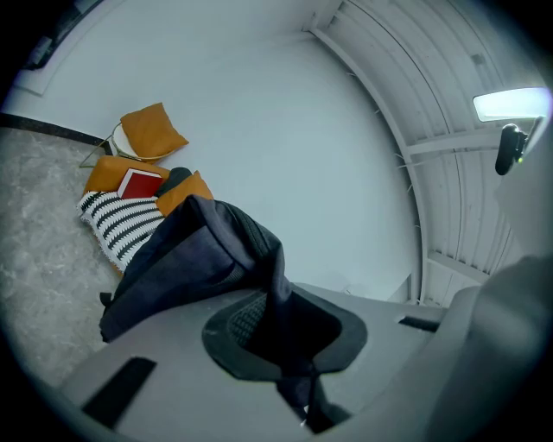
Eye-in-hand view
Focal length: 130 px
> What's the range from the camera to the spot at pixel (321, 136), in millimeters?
Roughly 1074 millimeters
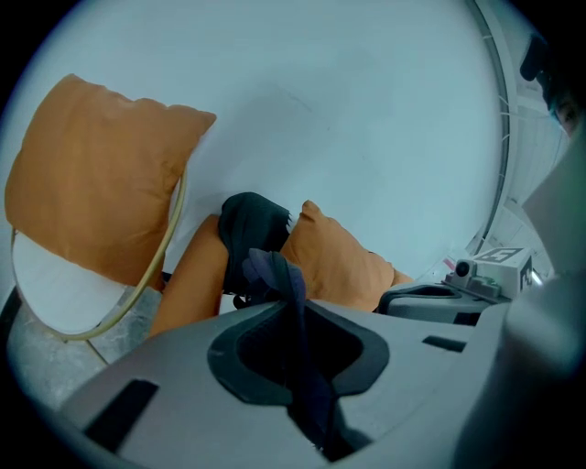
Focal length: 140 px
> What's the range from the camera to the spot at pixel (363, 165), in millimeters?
Roughly 408 millimeters
